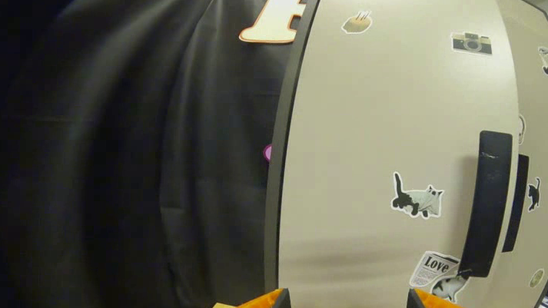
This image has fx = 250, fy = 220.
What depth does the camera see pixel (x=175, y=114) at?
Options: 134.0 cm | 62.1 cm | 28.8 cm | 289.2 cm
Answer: 62.1 cm
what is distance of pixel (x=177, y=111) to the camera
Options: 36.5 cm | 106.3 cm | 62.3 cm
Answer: 62.3 cm
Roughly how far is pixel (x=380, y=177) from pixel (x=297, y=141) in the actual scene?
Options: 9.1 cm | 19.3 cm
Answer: 9.1 cm
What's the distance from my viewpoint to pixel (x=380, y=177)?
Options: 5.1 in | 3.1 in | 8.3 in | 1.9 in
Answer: 8.3 in
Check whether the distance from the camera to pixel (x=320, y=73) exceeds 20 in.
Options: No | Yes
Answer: No
